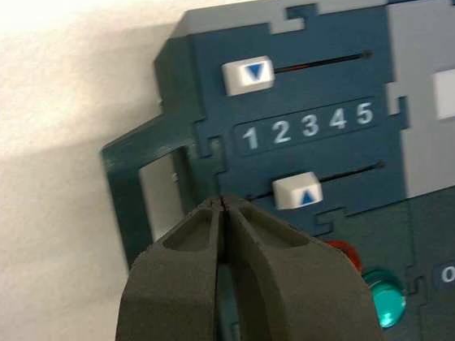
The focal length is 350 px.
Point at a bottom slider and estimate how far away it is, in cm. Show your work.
Location: (298, 191)
Endpoints: (274, 196), (321, 186)
Size in pixels = √((321 − 274)² + (196 − 186)²) = 48 px
Real size ≈ 2.1 cm
Distance from the camera = focal length × real size ÷ size in pixels = 350 × 2.1 ÷ 48 = 15.3 cm
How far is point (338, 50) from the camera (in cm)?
16.7
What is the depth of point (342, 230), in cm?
17.8
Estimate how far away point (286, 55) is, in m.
0.161
